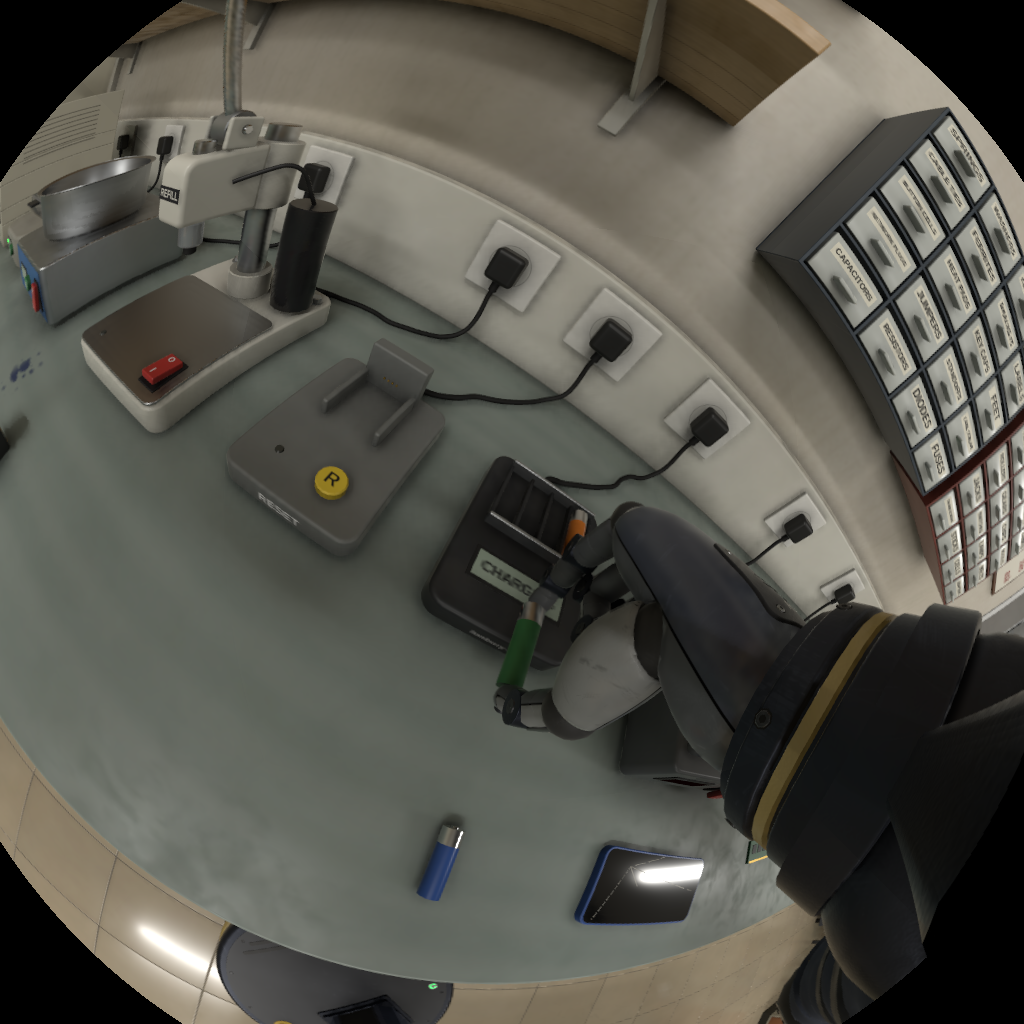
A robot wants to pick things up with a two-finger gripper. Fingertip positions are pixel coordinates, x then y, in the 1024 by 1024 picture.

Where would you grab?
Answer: [[628, 933], [661, 842]]

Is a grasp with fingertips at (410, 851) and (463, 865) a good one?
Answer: Yes

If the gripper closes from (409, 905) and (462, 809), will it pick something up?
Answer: Yes

